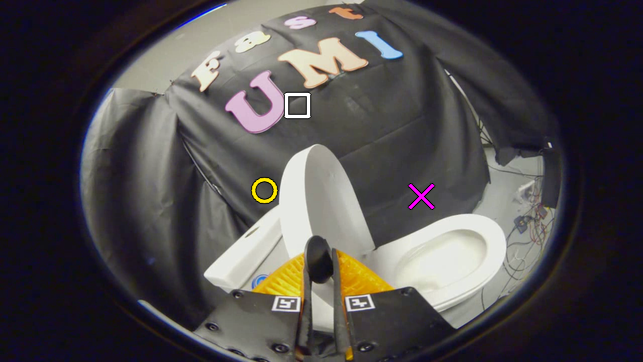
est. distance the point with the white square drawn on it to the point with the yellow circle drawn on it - 474 millimetres.
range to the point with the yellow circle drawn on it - 754 millimetres.
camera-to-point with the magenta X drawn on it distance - 740 millimetres.
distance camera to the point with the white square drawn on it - 615 millimetres.
